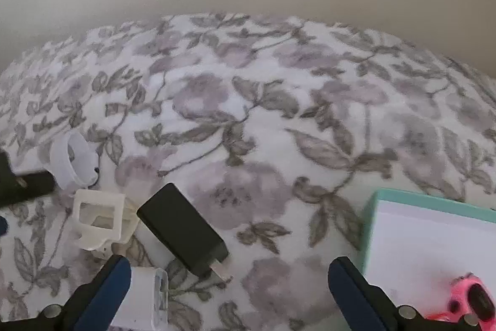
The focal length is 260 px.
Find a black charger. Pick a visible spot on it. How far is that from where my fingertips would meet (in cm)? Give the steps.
Where the fingertips would meet: pixel (229, 255), depth ≈ 12.9 cm
Black charger: pixel (170, 216), depth ≈ 14.8 cm
Ahead = object depth − fingertip depth = 14.8 − 12.9 = 1.9 cm
Right of the fingertips ≈ -3.4 cm
Down from the fingertips ≈ -1.7 cm
Distance = √(ahead² + right² + down²) = √(1.9² + (-3.4)² + (-1.7)²) = 4.2 cm
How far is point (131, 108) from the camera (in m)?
0.255
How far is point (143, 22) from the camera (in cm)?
37.6
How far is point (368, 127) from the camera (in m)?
0.196
